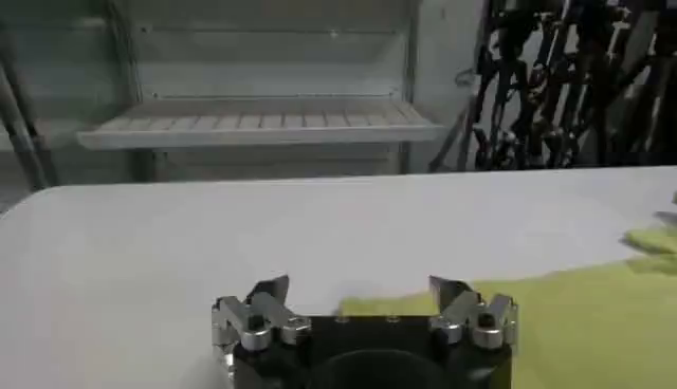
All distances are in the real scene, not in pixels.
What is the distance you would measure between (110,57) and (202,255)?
1013 mm

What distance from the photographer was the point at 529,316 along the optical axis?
0.24 meters

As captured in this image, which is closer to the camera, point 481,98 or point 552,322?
point 552,322

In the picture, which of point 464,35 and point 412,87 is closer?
point 464,35

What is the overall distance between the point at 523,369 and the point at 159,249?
296 millimetres

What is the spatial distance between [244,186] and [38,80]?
62.6 centimetres

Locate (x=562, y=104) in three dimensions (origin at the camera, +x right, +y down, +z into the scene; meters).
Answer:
(0.721, -0.307, 1.121)

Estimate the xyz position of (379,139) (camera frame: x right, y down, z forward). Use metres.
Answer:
(0.100, -0.152, 0.886)

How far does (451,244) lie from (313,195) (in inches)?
6.62

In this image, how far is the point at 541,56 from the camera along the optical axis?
35.01 inches

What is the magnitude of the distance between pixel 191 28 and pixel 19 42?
474 millimetres

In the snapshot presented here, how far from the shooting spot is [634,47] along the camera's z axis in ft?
3.87

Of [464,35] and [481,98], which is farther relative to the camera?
[481,98]

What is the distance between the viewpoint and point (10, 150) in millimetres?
752

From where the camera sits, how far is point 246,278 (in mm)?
279

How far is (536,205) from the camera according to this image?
399mm

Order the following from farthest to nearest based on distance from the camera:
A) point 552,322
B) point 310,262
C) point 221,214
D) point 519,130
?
point 519,130, point 221,214, point 310,262, point 552,322

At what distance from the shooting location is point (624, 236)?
13.51 inches

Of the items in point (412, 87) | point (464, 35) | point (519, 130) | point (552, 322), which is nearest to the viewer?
point (552, 322)

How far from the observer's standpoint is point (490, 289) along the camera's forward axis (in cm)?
26.9

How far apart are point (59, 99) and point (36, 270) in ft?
2.24

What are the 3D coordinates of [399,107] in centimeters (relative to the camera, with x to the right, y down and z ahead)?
(18.8, -28.8, 109.8)

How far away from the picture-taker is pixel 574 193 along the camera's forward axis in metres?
0.43
